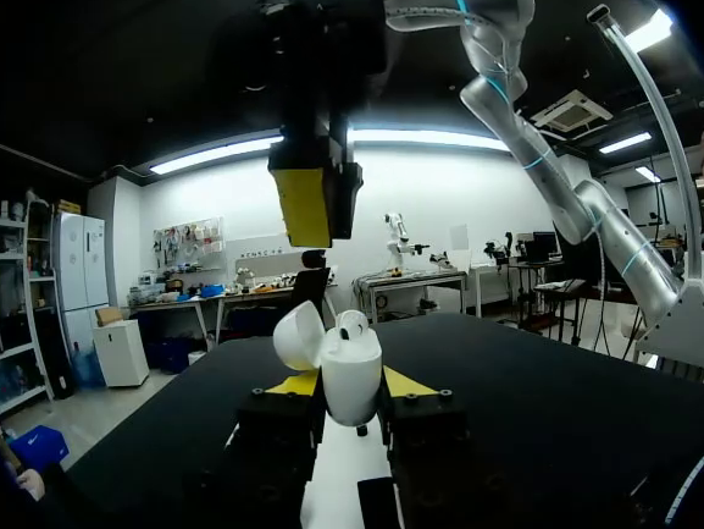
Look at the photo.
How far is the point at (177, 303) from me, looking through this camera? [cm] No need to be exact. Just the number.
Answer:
235
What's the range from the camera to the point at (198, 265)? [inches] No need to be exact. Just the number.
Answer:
114
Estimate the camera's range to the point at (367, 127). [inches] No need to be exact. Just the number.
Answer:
109
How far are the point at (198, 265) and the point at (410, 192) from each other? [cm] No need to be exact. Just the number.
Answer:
293
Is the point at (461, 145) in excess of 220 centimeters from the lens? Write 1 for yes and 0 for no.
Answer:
1
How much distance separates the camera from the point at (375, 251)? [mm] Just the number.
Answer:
3140
